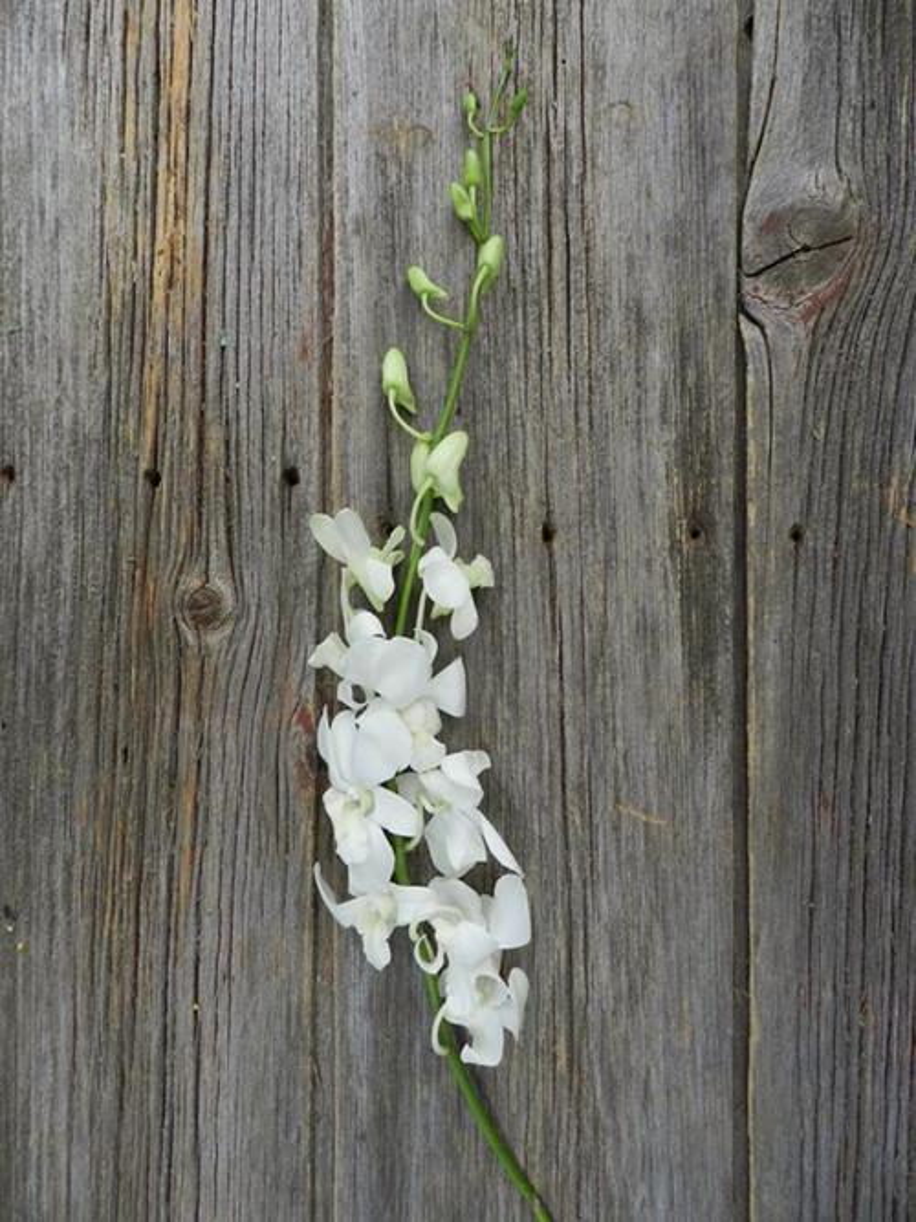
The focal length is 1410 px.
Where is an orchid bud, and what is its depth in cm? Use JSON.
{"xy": [447, 468], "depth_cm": 57.9}
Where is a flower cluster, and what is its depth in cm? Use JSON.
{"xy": [414, 770], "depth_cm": 58.9}
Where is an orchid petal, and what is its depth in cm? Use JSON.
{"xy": [380, 746], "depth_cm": 56.9}
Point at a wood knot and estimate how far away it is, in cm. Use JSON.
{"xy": [799, 244], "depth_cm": 60.1}
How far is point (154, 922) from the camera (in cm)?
61.8
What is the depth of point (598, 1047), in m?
0.611
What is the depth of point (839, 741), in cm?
60.6
